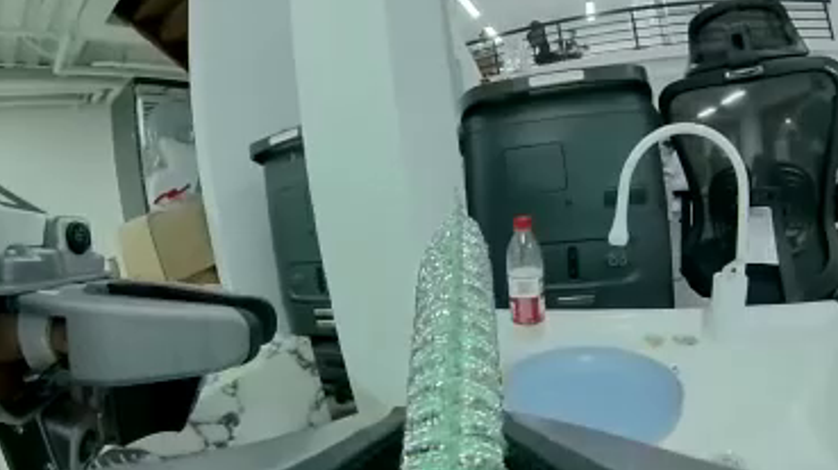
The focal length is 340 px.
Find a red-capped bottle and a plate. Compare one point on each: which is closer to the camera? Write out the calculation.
Red-capped bottle: pixel (525, 269), depth ≈ 58.8 cm
Plate: pixel (596, 393), depth ≈ 45.3 cm
Depths: 45.3 < 58.8
Closer: plate
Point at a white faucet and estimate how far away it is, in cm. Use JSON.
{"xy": [730, 289], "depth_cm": 45.9}
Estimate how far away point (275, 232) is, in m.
1.141
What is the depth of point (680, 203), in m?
1.104
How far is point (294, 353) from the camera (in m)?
0.660
